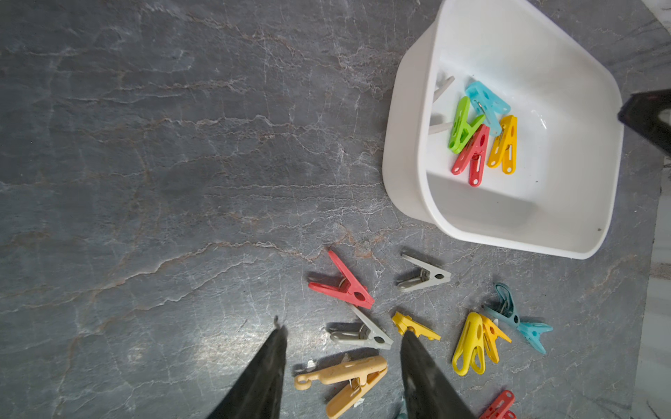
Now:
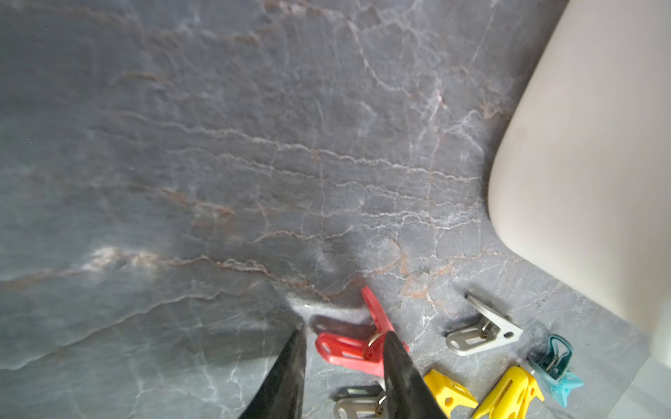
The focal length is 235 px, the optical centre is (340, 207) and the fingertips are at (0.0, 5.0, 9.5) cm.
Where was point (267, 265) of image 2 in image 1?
[275, 243]
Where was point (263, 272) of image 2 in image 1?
[274, 247]
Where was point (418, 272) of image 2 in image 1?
[362, 241]
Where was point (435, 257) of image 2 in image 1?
[369, 231]
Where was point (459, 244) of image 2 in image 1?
[383, 221]
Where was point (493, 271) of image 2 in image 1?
[416, 237]
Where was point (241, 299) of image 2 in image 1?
[266, 262]
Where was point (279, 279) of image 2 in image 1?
[283, 250]
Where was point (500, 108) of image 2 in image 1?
[378, 147]
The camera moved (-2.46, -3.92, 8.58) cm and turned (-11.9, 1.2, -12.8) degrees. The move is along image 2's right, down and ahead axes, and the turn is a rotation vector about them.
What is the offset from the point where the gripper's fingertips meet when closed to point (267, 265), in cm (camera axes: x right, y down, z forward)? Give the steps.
Same point in image 1: (275, 243)
Lens distortion: small
With the camera's turn undone = (275, 243) rotated by (11.9, -1.2, 12.8) degrees = (269, 179)
Disparity in y = 179 - 265 = -86 px
Pixels from centre = 179 - 207 = -28 px
Depth = (focal length * move down - pixels from centre * move ahead) / disparity = (235 * (-3.92) - (-28) * 8.58) / (-86) = (-921.2 - (-240.24)) / (-86) = -680.96 / (-86) = 7.9 cm
Right of the camera ~ -2.5 cm
Down from the camera ~ 1.8 cm
From the fingertips = (right, down, depth) - fingertips = (-2.5, 1.8, 7.9) - (0.0, 5.0, 9.5) = (-2.5, -3.2, -1.6) cm
Between the fingers? no
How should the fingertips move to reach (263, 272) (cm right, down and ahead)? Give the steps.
Same point in image 1: (274, 247)
Lens distortion: small
With the camera's turn undone = (274, 247) rotated by (11.9, -1.2, 12.8) degrees = (267, 182)
Disparity in y = 182 - 272 = -90 px
Pixels from centre = 182 - 207 = -25 px
Depth = (focal length * move down - pixels from centre * move ahead) / disparity = (235 * (-3.92) - (-25) * 8.58) / (-90) = (-921.2 - (-214.5)) / (-90) = -706.7 / (-90) = 7.9 cm
Right of the camera = (x - centre x) * depth / focal length = (263 - 340) * 7.9 / 235 = -2.6 cm
Down from the camera = (y - centre y) * depth / focal length = (272 - 207) * 7.9 / 235 = 2.2 cm
From the fingertips = (right, down, depth) - fingertips = (-2.6, 2.2, 7.9) - (0.0, 5.0, 9.5) = (-2.6, -2.8, -1.6) cm
Between the fingers? no
